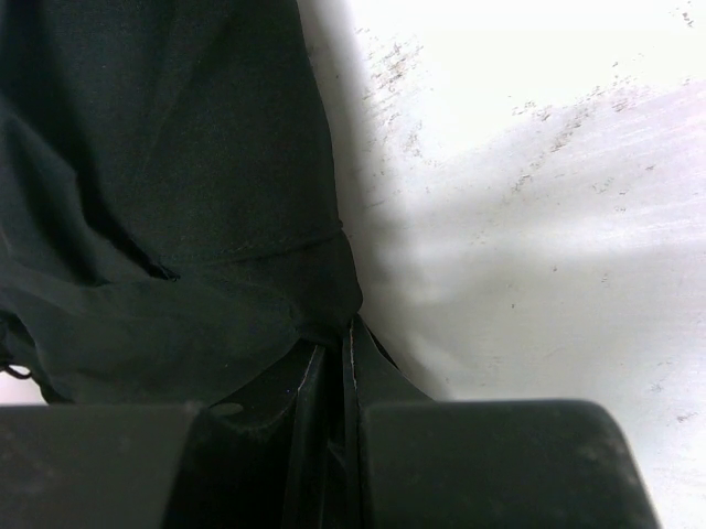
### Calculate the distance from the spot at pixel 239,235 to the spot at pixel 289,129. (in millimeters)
Roughly 39 mm.

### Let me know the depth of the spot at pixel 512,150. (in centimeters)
Roughly 11.1 cm.

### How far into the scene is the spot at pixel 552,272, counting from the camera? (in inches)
Roughly 4.6 in.

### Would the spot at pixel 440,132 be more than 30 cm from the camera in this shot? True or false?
False.

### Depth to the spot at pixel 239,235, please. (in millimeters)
Roughly 148 mm.

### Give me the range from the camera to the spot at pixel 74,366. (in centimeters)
Roughly 25.8 cm.

